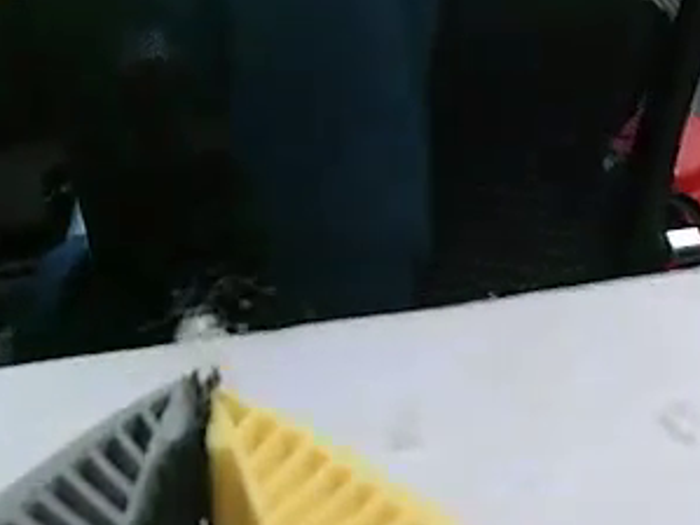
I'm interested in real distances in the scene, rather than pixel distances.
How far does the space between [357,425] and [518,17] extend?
1.249ft

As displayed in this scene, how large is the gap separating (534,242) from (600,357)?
1.187ft

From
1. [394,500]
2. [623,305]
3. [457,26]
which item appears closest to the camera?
[394,500]

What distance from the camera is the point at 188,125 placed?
0.78 meters

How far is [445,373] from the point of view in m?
0.56

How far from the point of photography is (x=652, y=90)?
2.921 feet

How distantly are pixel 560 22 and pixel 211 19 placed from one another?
268 millimetres

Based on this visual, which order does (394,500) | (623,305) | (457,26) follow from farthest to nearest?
(457,26)
(623,305)
(394,500)

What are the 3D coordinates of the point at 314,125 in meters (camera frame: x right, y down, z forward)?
(-0.024, -0.094, 0.718)

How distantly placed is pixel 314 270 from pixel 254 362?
0.19 meters

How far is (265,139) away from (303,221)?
0.07m

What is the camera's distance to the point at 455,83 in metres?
0.79

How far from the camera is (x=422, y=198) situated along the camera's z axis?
76.1 cm

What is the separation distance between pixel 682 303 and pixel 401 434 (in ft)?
0.62

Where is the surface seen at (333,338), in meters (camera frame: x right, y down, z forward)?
(-0.009, 0.043, 0.602)

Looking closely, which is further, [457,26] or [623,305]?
[457,26]

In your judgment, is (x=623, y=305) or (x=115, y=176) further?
(x=115, y=176)

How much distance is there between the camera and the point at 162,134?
0.80m

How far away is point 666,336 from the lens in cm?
57.5

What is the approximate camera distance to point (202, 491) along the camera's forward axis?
122mm

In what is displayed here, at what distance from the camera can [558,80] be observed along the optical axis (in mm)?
832

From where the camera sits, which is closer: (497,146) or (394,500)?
(394,500)

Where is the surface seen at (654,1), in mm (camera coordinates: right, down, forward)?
(237, -204, 833)
